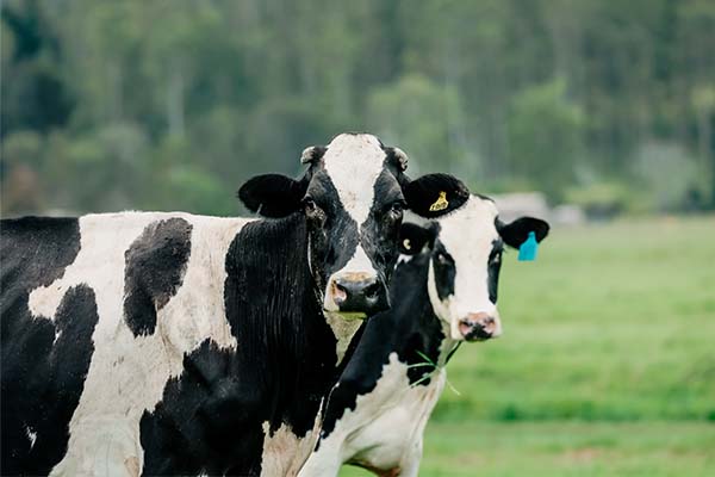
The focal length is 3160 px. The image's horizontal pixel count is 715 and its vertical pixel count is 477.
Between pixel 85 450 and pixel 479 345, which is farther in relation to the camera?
pixel 479 345

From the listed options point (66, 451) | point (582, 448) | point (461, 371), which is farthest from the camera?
point (461, 371)

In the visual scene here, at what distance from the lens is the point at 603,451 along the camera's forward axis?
32625 mm

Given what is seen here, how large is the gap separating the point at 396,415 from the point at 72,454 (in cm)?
701

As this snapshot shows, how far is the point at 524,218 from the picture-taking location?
70.1 feet

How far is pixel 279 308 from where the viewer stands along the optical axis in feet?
46.7

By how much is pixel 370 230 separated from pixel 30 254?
1700mm

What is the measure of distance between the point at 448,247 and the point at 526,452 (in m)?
12.4

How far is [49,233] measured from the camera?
47.0 ft

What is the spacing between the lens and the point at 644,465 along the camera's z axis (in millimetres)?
29687

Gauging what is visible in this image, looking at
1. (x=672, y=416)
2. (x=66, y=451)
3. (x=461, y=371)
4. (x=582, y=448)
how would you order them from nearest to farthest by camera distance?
(x=66, y=451) → (x=582, y=448) → (x=672, y=416) → (x=461, y=371)

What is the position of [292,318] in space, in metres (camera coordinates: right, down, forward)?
(-0.29, 0.36, 14.20)

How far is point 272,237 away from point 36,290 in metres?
1.19

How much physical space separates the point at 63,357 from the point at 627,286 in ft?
218

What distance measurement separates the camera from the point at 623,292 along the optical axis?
7562cm

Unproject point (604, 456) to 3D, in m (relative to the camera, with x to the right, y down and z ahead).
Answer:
(2.49, 2.19, 31.86)

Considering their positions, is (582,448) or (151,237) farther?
(582,448)

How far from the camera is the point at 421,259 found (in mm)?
21094

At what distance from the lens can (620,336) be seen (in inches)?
2224

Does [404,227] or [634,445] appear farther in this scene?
[634,445]

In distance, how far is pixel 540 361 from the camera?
5003 cm

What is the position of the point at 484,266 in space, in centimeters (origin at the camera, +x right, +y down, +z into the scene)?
(81, 18, 2025)

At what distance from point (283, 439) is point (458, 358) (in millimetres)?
38544
